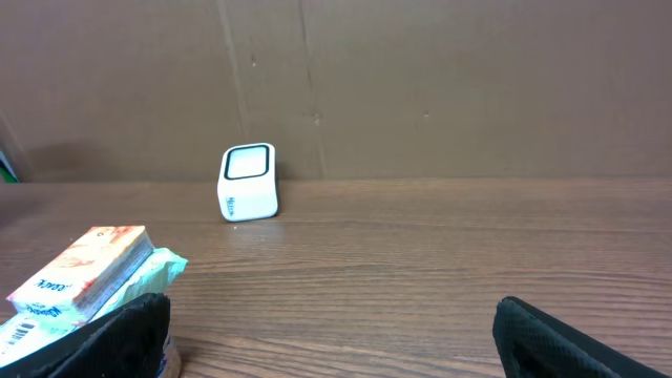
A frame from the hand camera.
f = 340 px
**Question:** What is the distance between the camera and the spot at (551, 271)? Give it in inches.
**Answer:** around 14.4 in

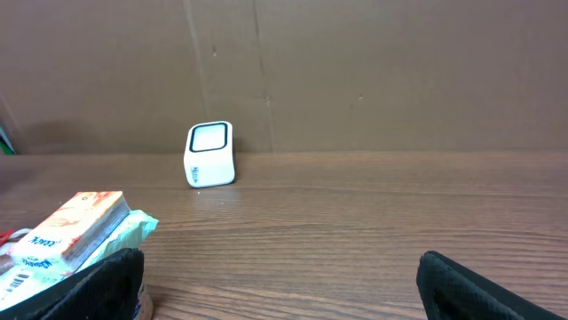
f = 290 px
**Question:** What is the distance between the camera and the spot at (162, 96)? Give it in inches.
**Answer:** around 26.4 in

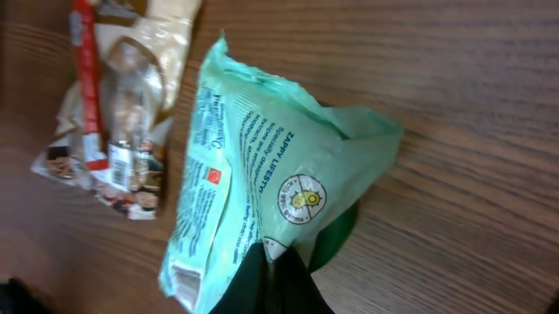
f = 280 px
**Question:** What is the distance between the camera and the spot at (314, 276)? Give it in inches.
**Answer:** around 8.4 in

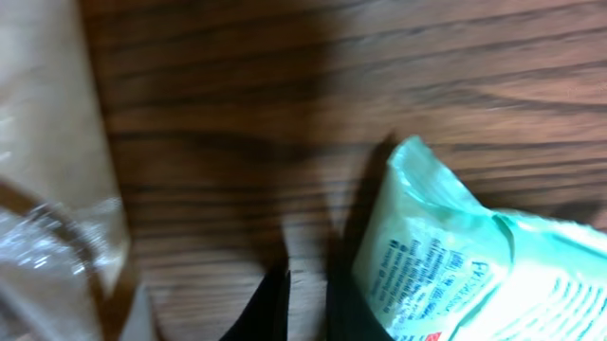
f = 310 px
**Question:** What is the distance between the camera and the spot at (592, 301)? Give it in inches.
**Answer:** around 3.3 in

